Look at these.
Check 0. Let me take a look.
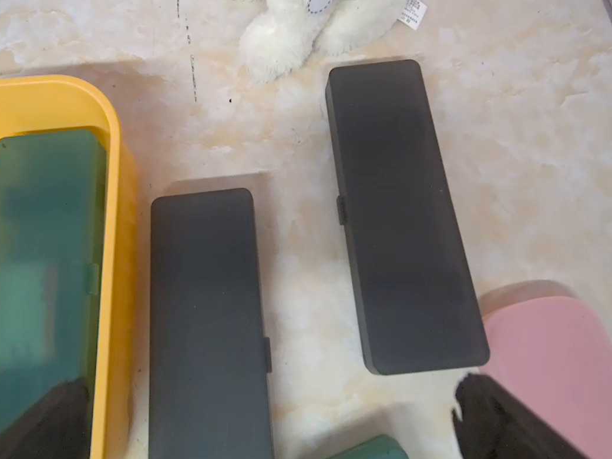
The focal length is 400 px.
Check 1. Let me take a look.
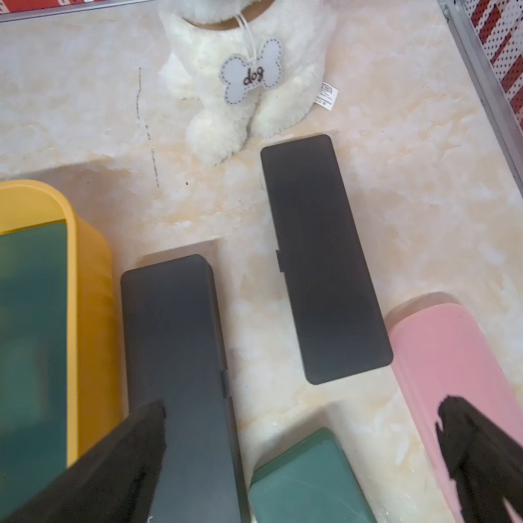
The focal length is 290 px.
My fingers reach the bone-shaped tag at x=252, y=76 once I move 3.8cm left, 10.3cm up and 19.4cm forward.
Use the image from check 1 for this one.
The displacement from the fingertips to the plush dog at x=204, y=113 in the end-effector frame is 9.0cm left, 7.8cm up and 23.3cm forward.
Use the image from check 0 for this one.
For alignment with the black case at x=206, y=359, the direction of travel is left.
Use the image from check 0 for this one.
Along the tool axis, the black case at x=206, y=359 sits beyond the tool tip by 10.2cm.
